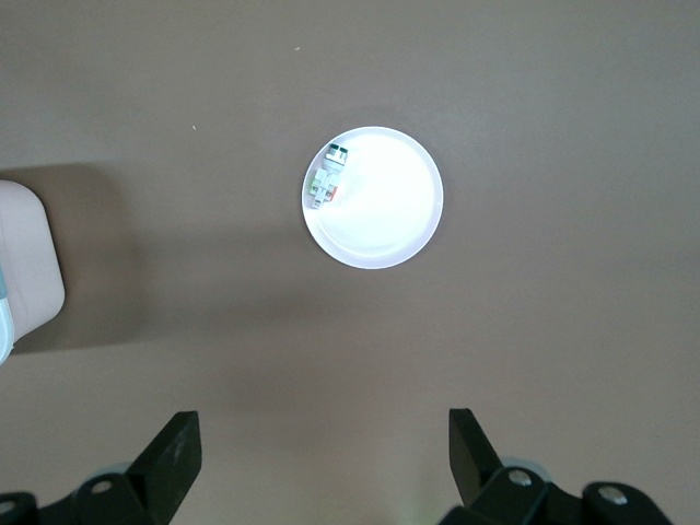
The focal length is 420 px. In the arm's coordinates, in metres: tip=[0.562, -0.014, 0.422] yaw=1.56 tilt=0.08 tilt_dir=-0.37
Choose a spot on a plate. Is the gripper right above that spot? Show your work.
Plate: pixel (380, 219)
Where the gripper would land: (350, 249)
Error right in the image ~ 0.042 m
Error up in the image ~ 0.041 m
Image right, in the arm's axes = (cos(yaw), sin(yaw)) = (cos(1.56), sin(1.56)) = (0.011, 1.000)
Image up, in the arm's axes = (-sin(yaw), cos(yaw)) = (-1.000, 0.011)
Move = error right * image right + error up * image up = 0.042 * (0.011, 1.000) + 0.041 * (-1.000, 0.011) = (-0.041, 0.042) m
Goal = tip + move = (0.562, -0.014) + (-0.041, 0.042) = (0.521, 0.028) m
Length of the move = sqrt((-0.041)**2 + 0.042**2) = 0.059 m
Lined up (within 0.02 m)? 0.059 >= 0.02, so no
